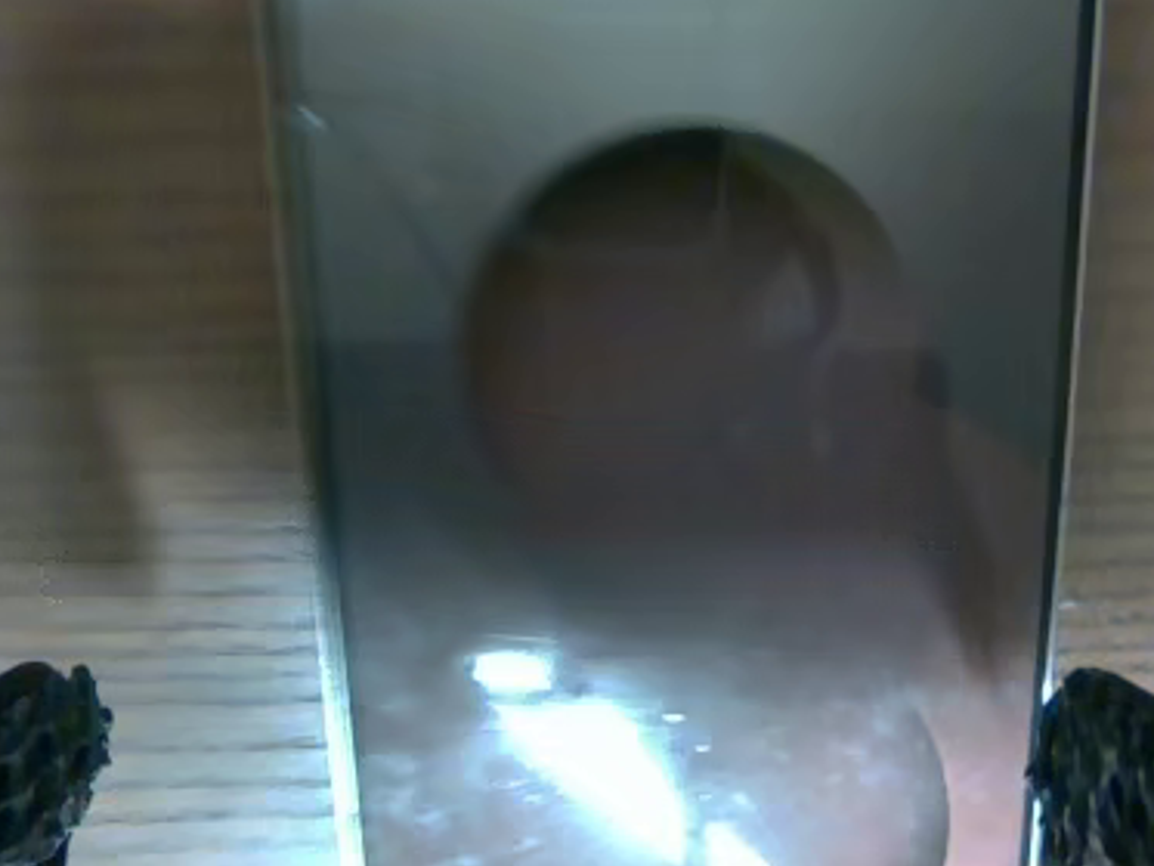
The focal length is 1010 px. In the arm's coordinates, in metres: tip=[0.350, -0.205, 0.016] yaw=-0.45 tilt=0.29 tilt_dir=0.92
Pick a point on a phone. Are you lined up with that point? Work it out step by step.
Phone: pixel (691, 434)
Spot straight below the gripper: (551, 637)
Gap right in the image ≈ 0.016 m
Gap up in the image ≈ 0.024 m
Image right, in the arm's axes = (cos(yaw), sin(yaw)) = (cos(-0.45), sin(-0.45)) = (0.900, -0.435)
Image up, in the arm's axes = (-sin(yaw), cos(yaw)) = (0.435, 0.900)
Move = gap right × image right + gap up × image up = 0.016 × (0.900, -0.435) + 0.024 × (0.435, 0.900) = (0.025, 0.015) m
New position = tip + move = (0.350, -0.205) + (0.025, 0.015) = (0.375, -0.190) m
Distance to move = √(0.025² + 0.015²) = 0.029 m
Lined up (within 0.02 m)? 0.029 ≥ 0.02, so no
